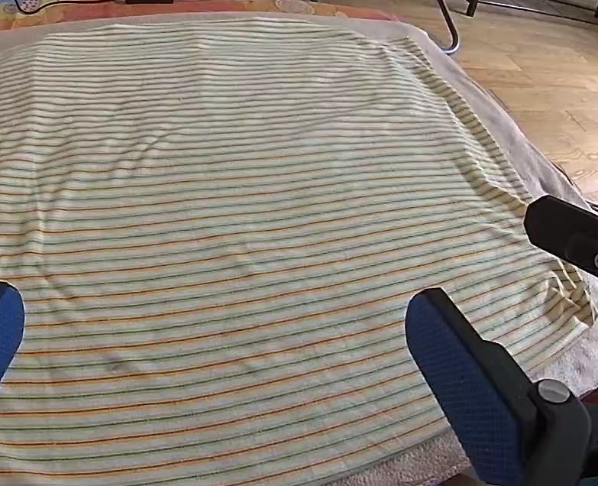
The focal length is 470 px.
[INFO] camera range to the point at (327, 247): 0.332 metres.
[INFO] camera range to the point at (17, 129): 0.329 metres.
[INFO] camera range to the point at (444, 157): 0.437 metres.
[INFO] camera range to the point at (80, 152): 0.331 metres.
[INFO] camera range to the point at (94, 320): 0.255 metres.
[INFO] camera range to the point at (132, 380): 0.242 metres.
